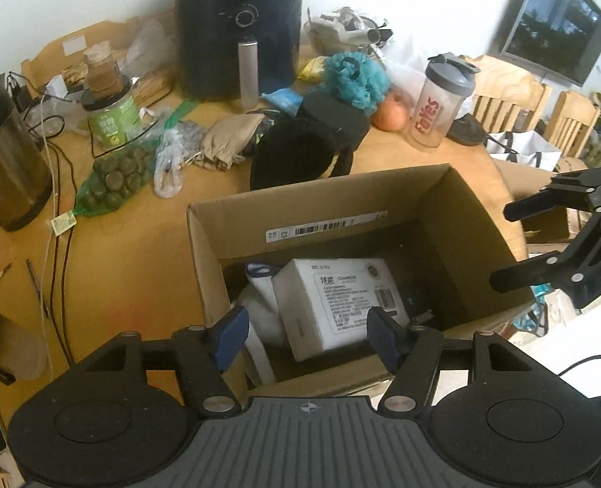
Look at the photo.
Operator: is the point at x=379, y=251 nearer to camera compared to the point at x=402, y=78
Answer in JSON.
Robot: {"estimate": true}
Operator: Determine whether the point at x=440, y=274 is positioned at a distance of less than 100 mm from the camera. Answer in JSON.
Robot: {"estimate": false}
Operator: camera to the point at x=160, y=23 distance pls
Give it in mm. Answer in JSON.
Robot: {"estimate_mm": 556}
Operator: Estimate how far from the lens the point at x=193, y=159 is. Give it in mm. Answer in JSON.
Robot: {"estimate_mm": 475}
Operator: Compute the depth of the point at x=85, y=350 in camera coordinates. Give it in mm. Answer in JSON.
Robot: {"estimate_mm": 312}
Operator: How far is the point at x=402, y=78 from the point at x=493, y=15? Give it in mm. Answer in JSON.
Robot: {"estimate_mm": 862}
